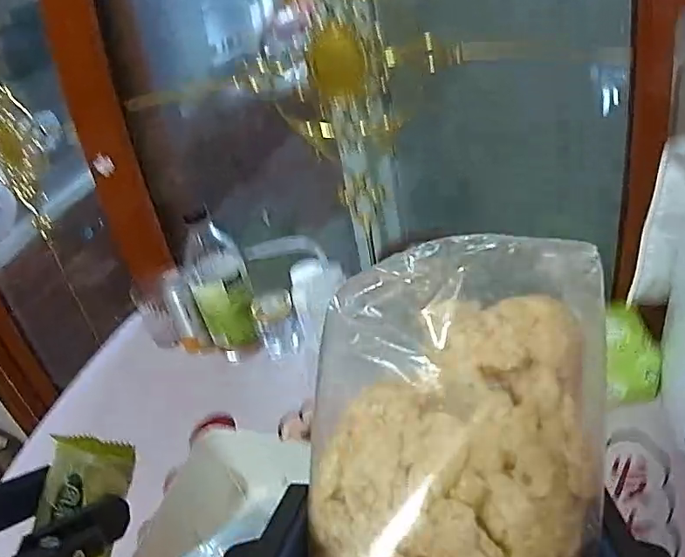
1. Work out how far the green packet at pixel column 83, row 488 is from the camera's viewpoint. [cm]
18.5 cm
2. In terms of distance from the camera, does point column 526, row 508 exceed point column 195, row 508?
no
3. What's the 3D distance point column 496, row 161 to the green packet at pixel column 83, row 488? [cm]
49.2 cm
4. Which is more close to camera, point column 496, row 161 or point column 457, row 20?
point column 457, row 20
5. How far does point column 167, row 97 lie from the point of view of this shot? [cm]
62.5 cm
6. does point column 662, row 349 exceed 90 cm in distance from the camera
no
